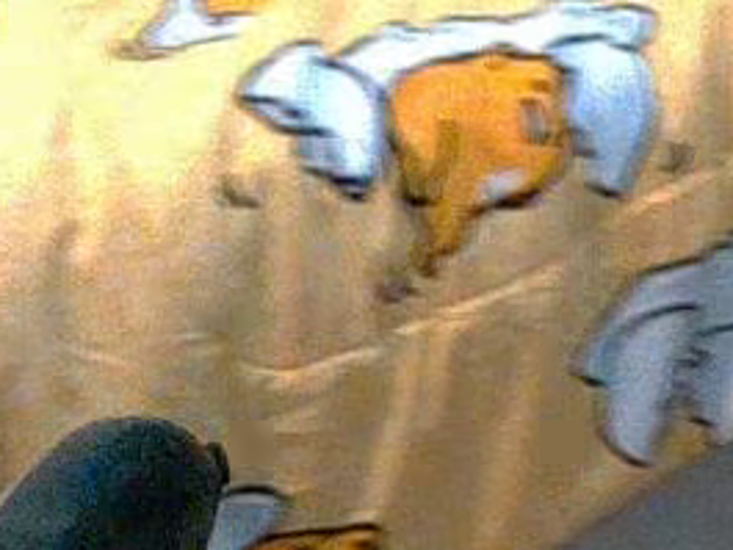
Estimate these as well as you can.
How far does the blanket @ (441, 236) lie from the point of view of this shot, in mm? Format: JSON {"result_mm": 738}
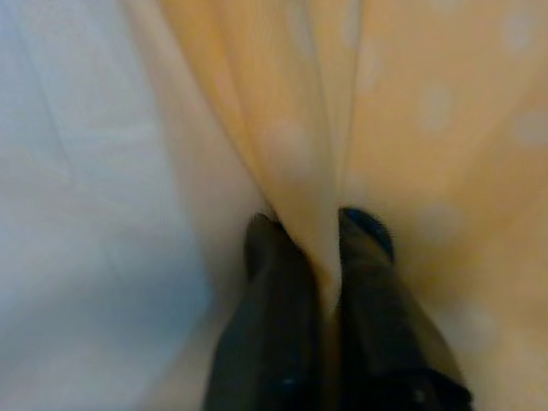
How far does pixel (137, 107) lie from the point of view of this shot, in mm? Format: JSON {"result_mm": 92}
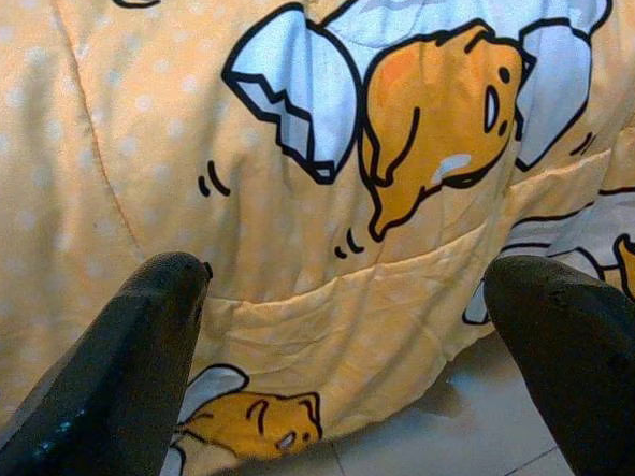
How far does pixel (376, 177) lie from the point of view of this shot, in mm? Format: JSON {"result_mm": 324}
